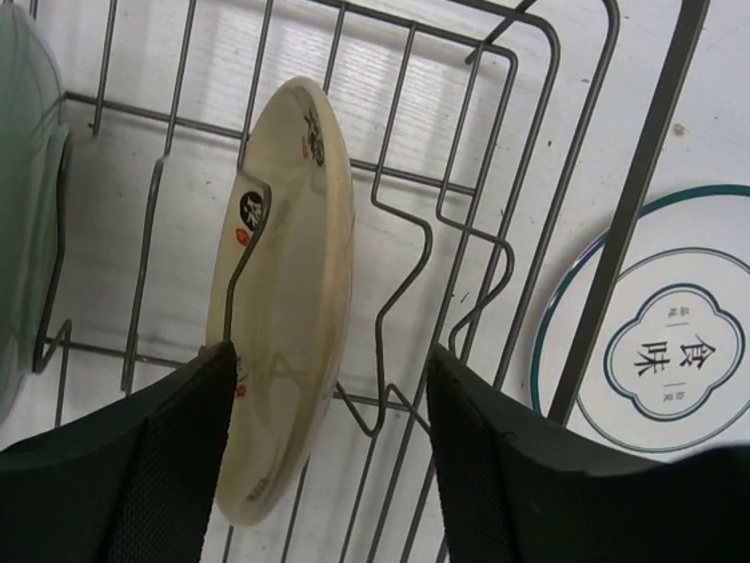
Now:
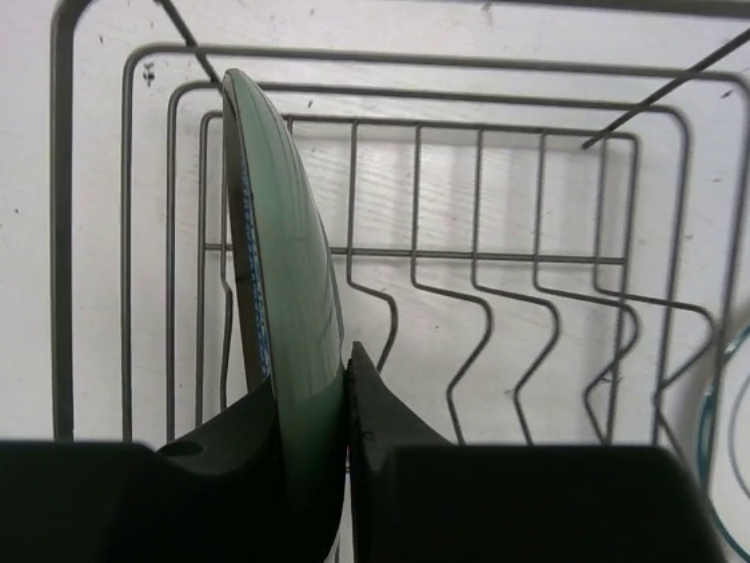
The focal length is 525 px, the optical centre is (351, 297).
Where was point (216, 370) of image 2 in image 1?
hidden
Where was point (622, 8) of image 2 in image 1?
out of view
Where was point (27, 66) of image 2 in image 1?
out of view
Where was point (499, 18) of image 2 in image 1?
out of view
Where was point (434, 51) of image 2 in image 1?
out of view
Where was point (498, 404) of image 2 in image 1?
hidden
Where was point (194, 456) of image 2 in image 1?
on the gripper
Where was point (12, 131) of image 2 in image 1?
out of view
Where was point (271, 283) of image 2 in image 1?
moved
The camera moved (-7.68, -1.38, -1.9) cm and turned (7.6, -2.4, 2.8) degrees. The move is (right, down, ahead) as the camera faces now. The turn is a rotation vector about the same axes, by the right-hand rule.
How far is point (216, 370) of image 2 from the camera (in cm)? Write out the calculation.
Same point in image 1: hidden, so can't triangulate
Estimated depth ≈ 27.8 cm
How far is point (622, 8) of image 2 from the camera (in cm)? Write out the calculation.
Same point in image 1: out of view, so can't triangulate
Estimated depth ≈ 26.1 cm
